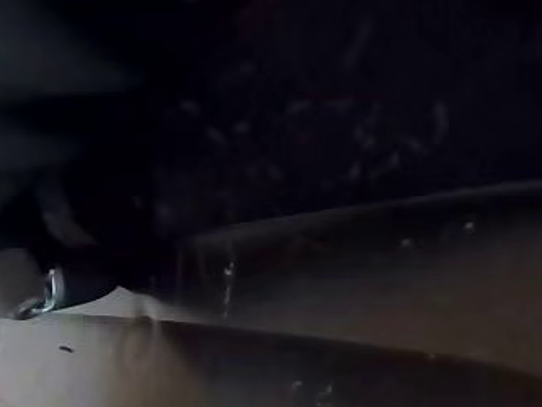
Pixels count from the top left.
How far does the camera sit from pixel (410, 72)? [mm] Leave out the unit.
63
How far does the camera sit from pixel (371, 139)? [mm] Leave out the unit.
69
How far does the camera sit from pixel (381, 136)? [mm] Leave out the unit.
68
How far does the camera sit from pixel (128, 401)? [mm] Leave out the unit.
93
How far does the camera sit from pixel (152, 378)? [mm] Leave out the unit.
92
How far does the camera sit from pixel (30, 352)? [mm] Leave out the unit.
128
